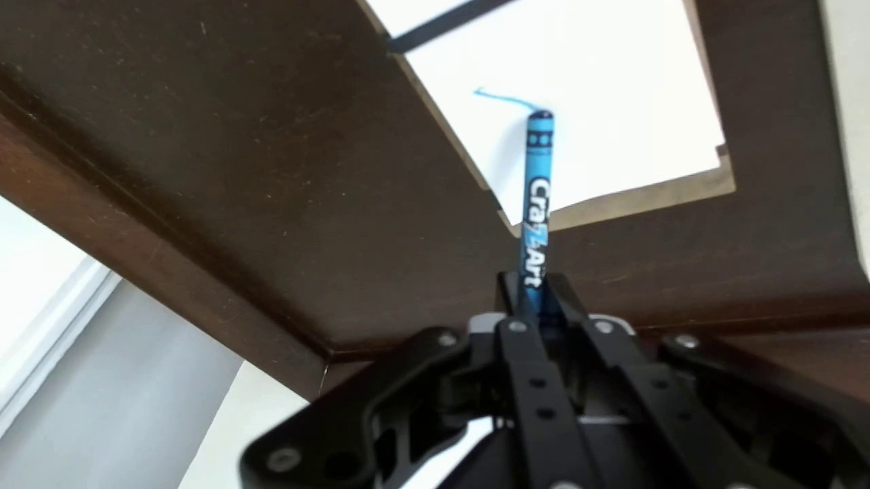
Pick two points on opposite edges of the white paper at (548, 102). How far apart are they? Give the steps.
Actual size ≈ 7.3 cm
Endpoints: (453, 129), (699, 60)
Apparent size = √((699 − 453)² + (129 − 60)²) = 255 px
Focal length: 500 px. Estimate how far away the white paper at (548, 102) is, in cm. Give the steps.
Distance = focal length × actual size / apparent size = 500 × 7.3 / 255 = 14.3 cm
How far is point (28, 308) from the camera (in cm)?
107.6
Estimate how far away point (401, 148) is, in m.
0.209
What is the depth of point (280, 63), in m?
0.189
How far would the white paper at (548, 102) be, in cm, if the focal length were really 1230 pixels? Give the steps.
Distance = focal length × actual size / apparent size = 1230 × 7.3 / 255 = 35.2 cm
